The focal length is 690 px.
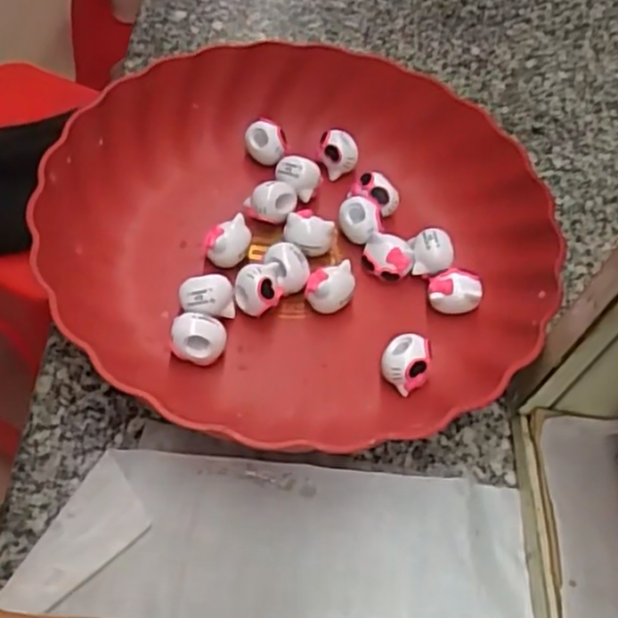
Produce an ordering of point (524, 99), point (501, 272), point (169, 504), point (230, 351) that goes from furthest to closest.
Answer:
1. point (524, 99)
2. point (501, 272)
3. point (230, 351)
4. point (169, 504)

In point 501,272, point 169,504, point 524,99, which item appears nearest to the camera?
point 169,504

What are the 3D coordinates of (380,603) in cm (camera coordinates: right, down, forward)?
(2.8, 11.7, 27.3)

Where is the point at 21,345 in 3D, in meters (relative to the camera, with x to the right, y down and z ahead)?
(-0.300, 0.038, 0.702)

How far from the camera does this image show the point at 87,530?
0.883ft

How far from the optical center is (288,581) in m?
0.274

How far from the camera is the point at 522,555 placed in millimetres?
292

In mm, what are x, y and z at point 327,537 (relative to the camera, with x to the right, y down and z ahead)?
(7, 94, 283)

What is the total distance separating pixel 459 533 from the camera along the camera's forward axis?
0.946ft

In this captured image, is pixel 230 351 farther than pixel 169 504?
Yes

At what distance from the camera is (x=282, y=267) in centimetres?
33.9

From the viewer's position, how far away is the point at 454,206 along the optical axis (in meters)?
0.397

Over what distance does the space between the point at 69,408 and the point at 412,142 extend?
24.2cm

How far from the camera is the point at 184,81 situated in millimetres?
396

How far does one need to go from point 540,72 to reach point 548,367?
11.29 inches

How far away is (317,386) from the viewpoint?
32.7cm

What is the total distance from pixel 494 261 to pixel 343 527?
0.165 meters

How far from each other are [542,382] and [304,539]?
0.389 ft

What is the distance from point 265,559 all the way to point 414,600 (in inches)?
2.40

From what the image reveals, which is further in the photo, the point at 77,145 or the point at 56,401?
the point at 77,145

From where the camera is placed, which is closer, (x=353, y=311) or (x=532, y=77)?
(x=353, y=311)

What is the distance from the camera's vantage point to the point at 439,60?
49.4 centimetres

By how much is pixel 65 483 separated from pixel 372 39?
14.60 inches
